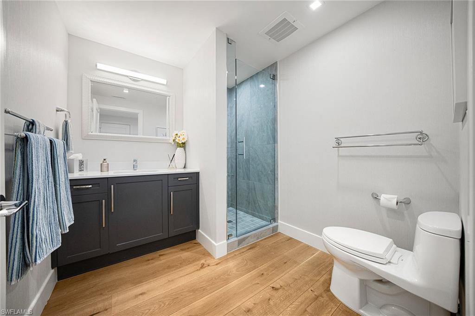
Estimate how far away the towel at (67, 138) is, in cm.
145.9
